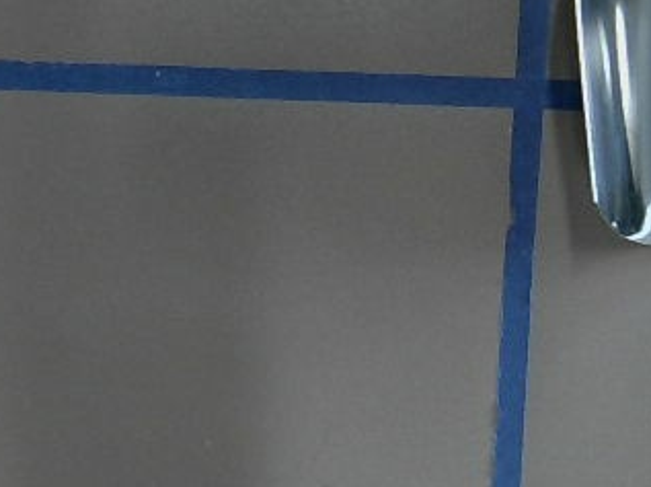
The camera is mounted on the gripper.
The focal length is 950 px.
How far is the spot at pixel (231, 77) from me, looking through this camera? Tell me briefly.
Estimated at 32.8cm.

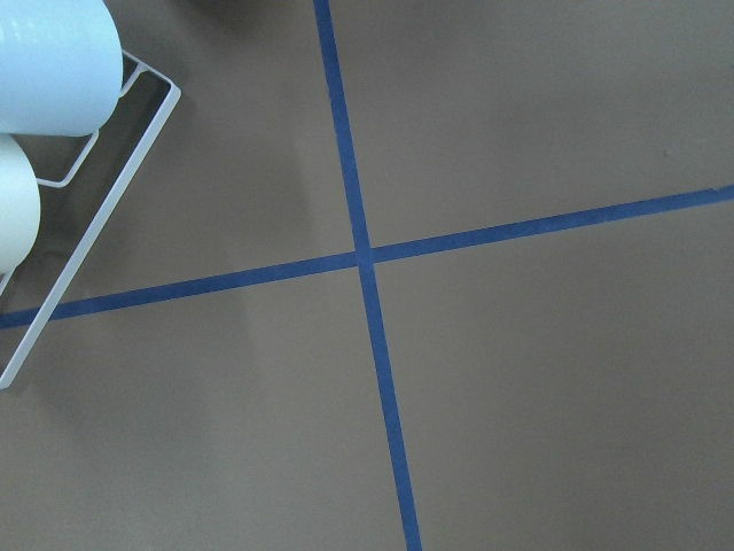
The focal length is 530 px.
How far is the spot at pixel (272, 494) from me, looking through this camera? Tell me briefly.
Estimated at 35.3cm.

